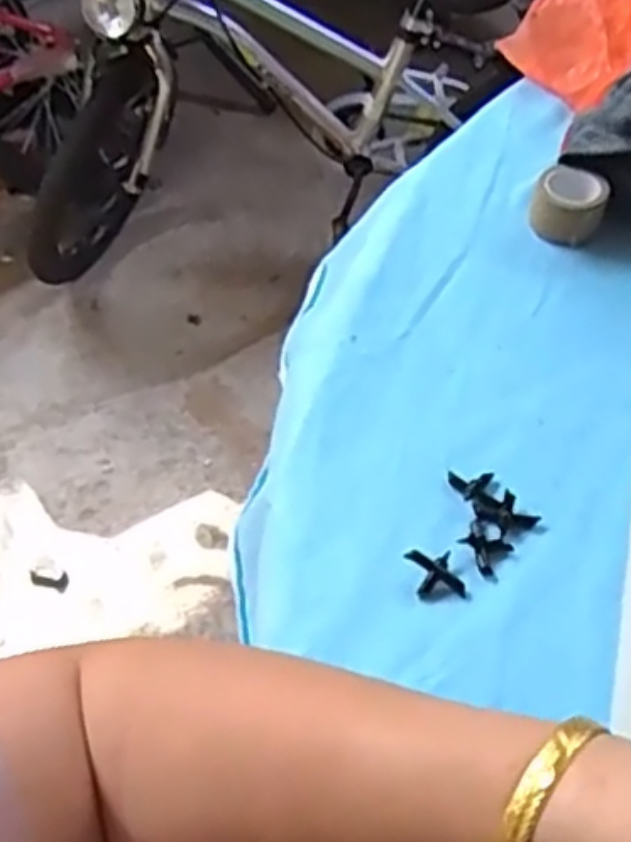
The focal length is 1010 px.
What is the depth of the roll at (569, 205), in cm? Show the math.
Edges: (579, 168), (557, 245)
True span ≈ 4.2 cm
Apparent span = √((579 - 557)² + (245 - 168)²) = 80 px
Depth = focal length × true span / apparent span = 1010 × 4.2 / 80 = 53.0 cm
